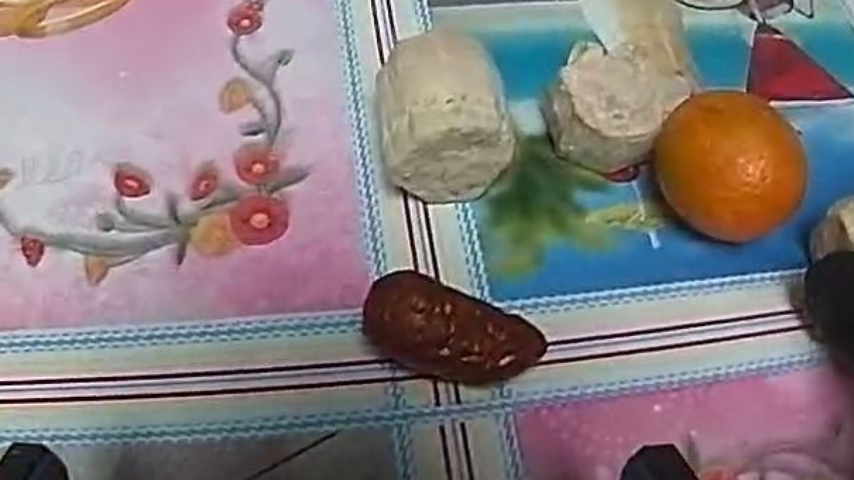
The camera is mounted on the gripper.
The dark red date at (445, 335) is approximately 15 millimeters in width.
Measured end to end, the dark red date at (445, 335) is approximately 30 millimeters.
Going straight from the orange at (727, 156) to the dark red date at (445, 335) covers 64 millimeters.
